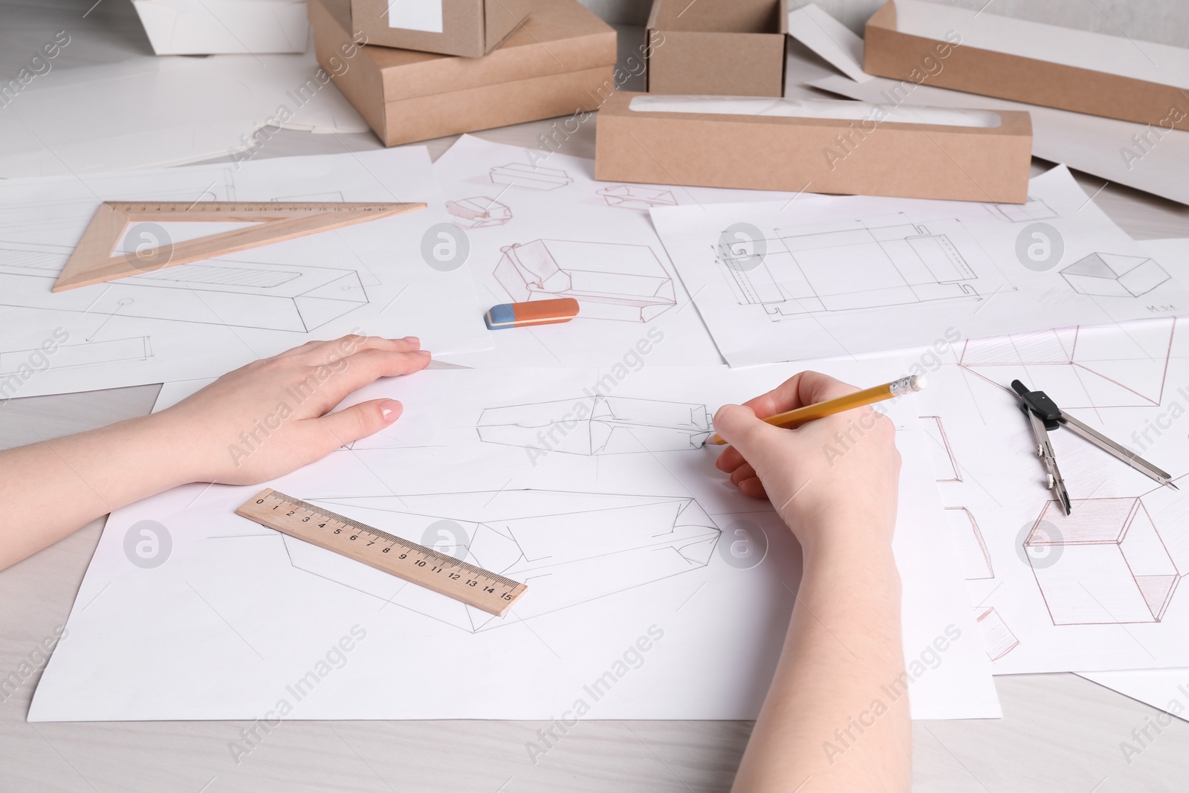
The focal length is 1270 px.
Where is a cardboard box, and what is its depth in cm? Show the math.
Position in the image: (816, 154)
Endpoints: (598, 143), (1026, 164)
Apparent span = sqrt((1026 - 598)^2 + (164 - 143)^2) = 429 px
True span: about 30.0 cm
Distance from the camera = focal length * true span / apparent span = 1270 * 30.0 / 429 = 88.8 cm
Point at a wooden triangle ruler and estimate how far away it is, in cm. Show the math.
Position in the image: (203, 247)
Endpoints: (71, 255), (425, 204)
Apparent span = sqrt((425 - 71)^2 + (255 - 204)^2) = 358 px
True span: about 23.7 cm
Distance from the camera = focal length * true span / apparent span = 1270 * 23.7 / 358 = 84.1 cm
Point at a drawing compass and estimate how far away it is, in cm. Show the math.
Position in the image: (1060, 418)
Endpoints: (1012, 389), (1178, 489)
Apparent span = sqrt((1178 - 1012)^2 + (489 - 389)^2) = 194 px
True span: about 10.5 cm
Distance from the camera = focal length * true span / apparent span = 1270 * 10.5 / 194 = 68.7 cm
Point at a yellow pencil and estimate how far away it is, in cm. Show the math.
Position in the image: (842, 403)
Endpoints: (707, 441), (925, 380)
Apparent span = sqrt((925 - 707)^2 + (441 - 380)^2) = 226 px
True span: about 10.9 cm
Distance from the camera = focal length * true span / apparent span = 1270 * 10.9 / 226 = 61.3 cm
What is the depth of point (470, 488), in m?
0.649
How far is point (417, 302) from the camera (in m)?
0.786
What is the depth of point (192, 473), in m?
0.640
